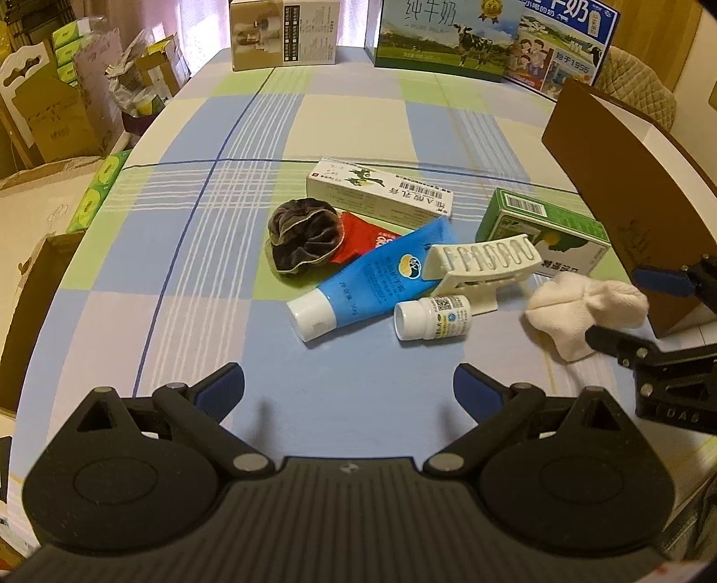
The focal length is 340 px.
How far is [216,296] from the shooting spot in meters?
0.228

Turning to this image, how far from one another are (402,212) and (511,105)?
0.412 meters

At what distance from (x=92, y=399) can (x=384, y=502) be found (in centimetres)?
8.2

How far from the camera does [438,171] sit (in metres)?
0.335

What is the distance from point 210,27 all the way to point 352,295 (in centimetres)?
155.1

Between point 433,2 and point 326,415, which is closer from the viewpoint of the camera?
point 326,415

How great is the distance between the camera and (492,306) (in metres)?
0.237

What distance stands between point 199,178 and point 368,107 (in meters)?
0.244

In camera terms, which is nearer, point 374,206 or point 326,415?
point 326,415

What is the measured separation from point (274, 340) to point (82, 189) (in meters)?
0.887

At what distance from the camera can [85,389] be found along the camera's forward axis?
0.172m

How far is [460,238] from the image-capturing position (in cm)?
28.2

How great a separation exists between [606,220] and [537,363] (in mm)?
232

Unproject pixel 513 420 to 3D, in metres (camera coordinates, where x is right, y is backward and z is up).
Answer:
(0.042, -0.073, -0.034)

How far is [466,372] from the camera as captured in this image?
0.401 feet

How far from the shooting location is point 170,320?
0.212m

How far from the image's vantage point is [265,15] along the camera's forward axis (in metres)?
0.393

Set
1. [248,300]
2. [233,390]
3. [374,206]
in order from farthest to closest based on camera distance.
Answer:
[374,206] → [248,300] → [233,390]

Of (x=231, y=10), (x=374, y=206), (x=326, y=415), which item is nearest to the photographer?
(x=326, y=415)

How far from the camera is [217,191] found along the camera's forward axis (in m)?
0.293

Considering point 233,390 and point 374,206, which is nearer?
point 233,390

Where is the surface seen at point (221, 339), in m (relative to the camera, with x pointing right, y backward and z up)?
(-0.085, -0.209, -0.036)

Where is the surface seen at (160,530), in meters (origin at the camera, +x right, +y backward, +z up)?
(-0.031, -0.037, -0.040)
